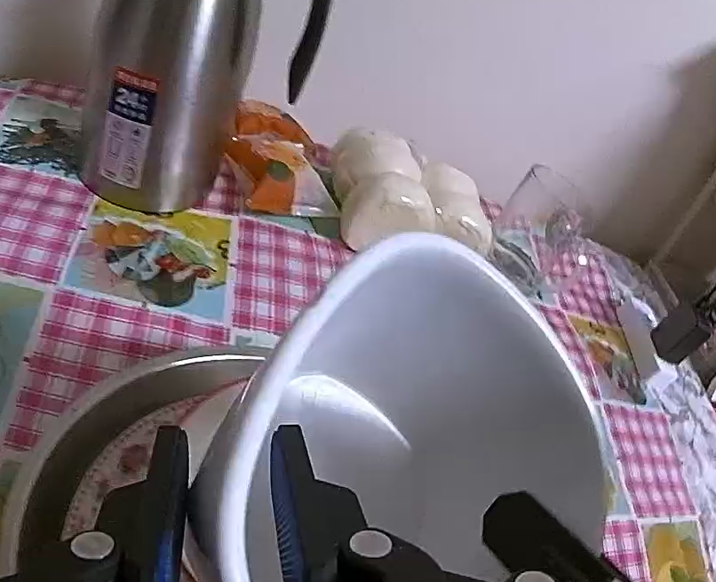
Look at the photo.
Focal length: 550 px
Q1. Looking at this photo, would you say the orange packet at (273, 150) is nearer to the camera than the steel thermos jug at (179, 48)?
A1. no

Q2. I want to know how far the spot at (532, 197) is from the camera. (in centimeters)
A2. Depth: 50.8 centimeters.

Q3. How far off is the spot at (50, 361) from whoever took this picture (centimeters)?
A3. Approximately 28.1 centimeters.

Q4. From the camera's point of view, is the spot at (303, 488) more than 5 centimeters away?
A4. yes

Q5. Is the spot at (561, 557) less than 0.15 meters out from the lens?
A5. yes

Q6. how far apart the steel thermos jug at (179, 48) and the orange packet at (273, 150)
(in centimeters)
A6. It's about 14.8 centimeters.

